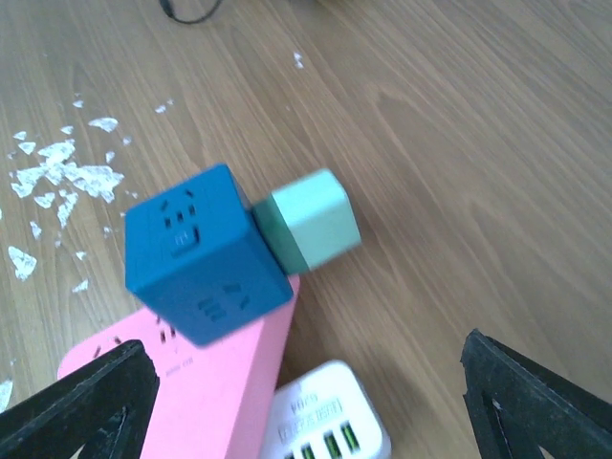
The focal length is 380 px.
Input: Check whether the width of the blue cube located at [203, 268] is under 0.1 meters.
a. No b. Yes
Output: b
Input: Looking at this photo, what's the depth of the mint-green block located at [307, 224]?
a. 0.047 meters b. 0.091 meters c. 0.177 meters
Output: c
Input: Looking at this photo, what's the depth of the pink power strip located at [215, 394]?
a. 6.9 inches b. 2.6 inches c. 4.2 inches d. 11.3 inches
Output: a
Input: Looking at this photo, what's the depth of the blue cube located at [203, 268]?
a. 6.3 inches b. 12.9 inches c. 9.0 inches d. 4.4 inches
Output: a
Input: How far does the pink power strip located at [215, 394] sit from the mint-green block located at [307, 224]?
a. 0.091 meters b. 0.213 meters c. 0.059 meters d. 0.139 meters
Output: a
